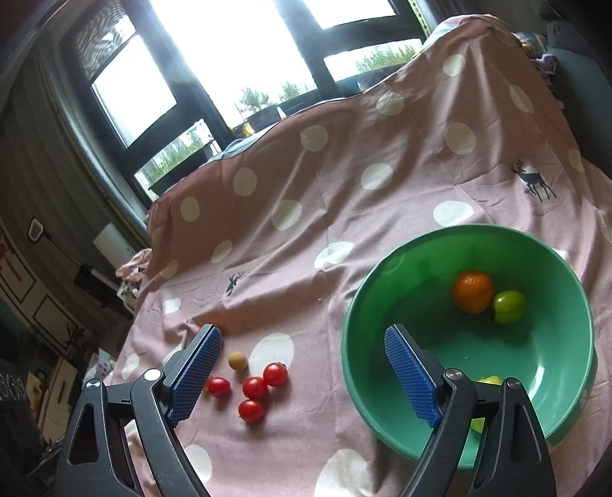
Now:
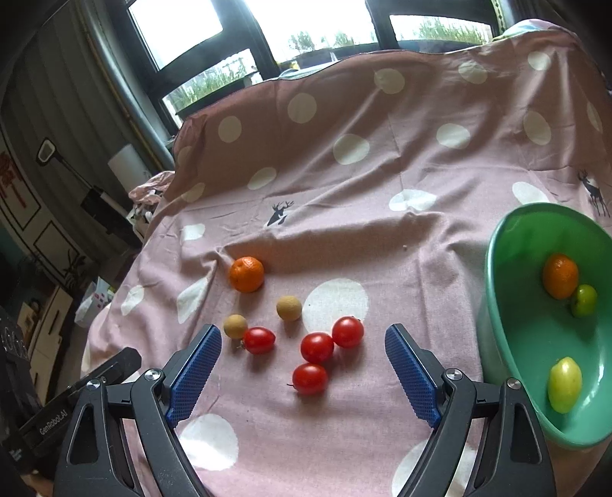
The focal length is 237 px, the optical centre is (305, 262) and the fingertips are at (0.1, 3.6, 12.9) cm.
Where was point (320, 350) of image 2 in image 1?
[256, 389]
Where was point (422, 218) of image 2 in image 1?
[330, 273]
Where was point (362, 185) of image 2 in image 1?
[294, 248]
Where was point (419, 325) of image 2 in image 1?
[327, 363]
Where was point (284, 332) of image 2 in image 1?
[237, 379]
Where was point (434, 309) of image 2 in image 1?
[335, 349]
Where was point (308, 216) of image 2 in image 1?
[250, 285]
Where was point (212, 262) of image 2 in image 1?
[183, 331]
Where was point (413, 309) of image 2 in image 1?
[324, 351]
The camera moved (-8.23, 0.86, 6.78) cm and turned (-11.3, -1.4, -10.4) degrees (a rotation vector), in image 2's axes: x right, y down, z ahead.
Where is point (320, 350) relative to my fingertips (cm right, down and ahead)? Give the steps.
Same point in image 1: (256, 389)
Lens distortion: too large to triangulate
Estimated depth: about 18.7 cm
Right of the camera: about 1.3 cm
Down from the camera: about 7.3 cm
From the fingertips = (right, down, depth) - fingertips = (1.3, 7.3, 18.7) - (0.1, 3.6, 12.9) = (1.2, 3.7, 5.8) cm
Would closing now pinch that exact spot? no
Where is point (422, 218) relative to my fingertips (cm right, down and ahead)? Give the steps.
Same point in image 1: (330, 273)
Lens distortion: too large to triangulate
Estimated depth: about 22.6 cm
Right of the camera: about 12.4 cm
Down from the camera: about -4.6 cm
From the fingertips = (right, down, depth) - fingertips = (12.4, -4.6, 22.6) - (0.1, 3.6, 12.9) = (12.3, -8.2, 9.7) cm
Would closing now pinch that exact spot? no
